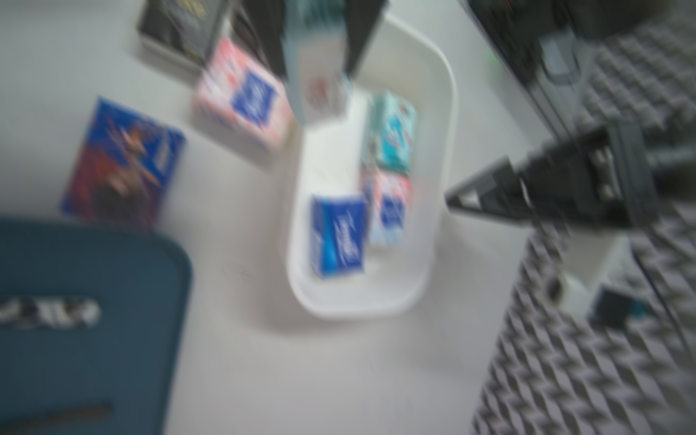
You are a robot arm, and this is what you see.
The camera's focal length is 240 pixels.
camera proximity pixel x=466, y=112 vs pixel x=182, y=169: Pixel x=182, y=169.
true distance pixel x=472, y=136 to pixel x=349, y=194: 8.9 inches.
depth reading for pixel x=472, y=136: 14.2 inches.
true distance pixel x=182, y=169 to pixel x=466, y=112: 14.2 inches.
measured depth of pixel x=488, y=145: 14.9 inches.
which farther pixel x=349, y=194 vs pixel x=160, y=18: Pixel x=349, y=194.
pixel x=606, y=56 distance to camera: 21.1 inches.
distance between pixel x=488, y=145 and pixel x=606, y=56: 17.7 inches.
